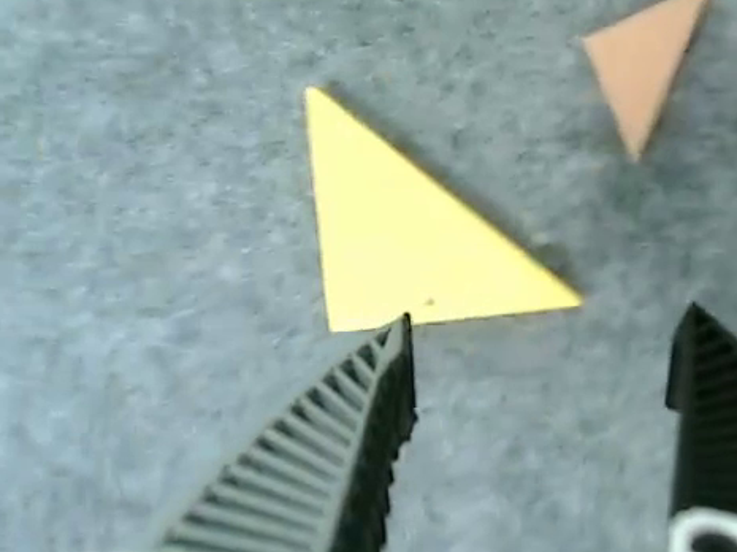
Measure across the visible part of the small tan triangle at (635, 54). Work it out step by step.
Real size ≈ 2.3 cm
Endpoints: (590, 35), (676, 72)
Size in the image = √((676 − 590)² + (72 − 35)²) = 94 px
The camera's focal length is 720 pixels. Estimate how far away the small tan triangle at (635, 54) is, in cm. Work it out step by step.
Distance = focal length × real size ÷ size in the image = 720 × 2.3 ÷ 94 = 17.6 cm
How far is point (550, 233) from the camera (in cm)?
18.7
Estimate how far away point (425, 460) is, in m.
0.200
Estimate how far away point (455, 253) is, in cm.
18.9
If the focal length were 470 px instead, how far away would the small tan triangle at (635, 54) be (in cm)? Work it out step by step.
Distance = focal length × real size ÷ size in the image = 470 × 2.3 ÷ 94 = 11.5 cm
